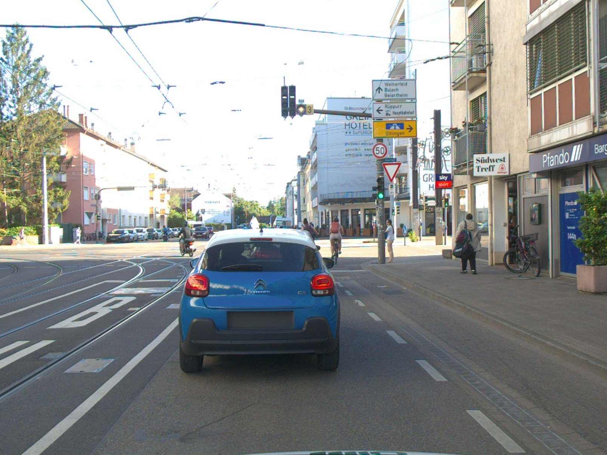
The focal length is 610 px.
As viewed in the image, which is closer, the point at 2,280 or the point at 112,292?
the point at 112,292

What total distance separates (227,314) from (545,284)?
921 centimetres

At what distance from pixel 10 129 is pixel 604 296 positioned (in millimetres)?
62462

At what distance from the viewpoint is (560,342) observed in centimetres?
733

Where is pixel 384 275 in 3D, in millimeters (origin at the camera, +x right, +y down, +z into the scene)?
(2529, 1427, 19072)

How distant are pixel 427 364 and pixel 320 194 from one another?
67376 mm

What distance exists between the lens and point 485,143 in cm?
1900

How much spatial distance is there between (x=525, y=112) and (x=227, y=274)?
12.6 metres

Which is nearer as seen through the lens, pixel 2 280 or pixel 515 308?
pixel 515 308

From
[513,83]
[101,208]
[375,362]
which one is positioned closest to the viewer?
[375,362]

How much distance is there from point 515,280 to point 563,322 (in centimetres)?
586

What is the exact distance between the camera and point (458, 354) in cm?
748

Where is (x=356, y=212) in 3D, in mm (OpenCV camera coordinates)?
(6278, -1620, 71894)

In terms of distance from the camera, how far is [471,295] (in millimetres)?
12032

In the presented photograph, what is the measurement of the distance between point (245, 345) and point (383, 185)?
228 ft

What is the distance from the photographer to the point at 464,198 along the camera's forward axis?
23.0 m

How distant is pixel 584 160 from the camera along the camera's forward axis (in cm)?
1218

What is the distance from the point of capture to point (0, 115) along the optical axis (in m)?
61.0

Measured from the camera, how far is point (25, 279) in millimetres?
18411

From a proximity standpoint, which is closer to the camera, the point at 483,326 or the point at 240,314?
the point at 240,314

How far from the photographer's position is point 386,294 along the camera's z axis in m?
13.9

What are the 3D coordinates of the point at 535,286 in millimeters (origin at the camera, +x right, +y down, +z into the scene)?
(4993, 1199, 13016)

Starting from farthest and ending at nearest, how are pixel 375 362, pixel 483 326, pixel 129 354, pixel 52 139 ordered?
pixel 52 139 → pixel 483 326 → pixel 129 354 → pixel 375 362
